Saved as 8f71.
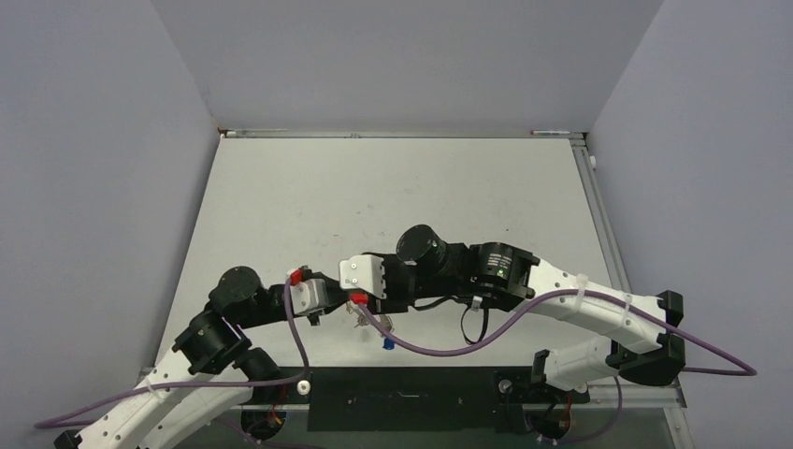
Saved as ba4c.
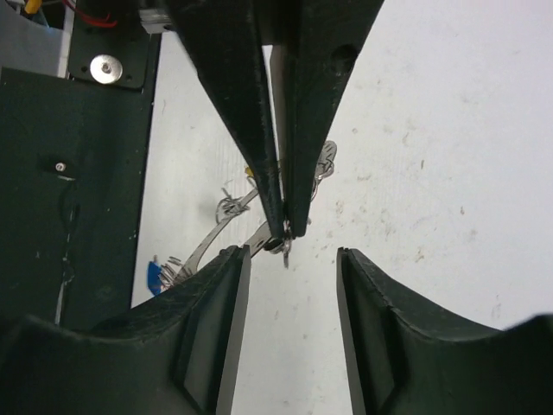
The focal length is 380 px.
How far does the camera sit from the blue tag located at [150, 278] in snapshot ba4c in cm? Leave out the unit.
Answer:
39.7
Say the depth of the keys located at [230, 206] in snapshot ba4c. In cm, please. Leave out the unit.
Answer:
41.8
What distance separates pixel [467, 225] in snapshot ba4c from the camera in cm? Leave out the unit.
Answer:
51.6
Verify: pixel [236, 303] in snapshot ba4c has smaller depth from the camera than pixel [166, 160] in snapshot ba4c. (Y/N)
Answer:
Y
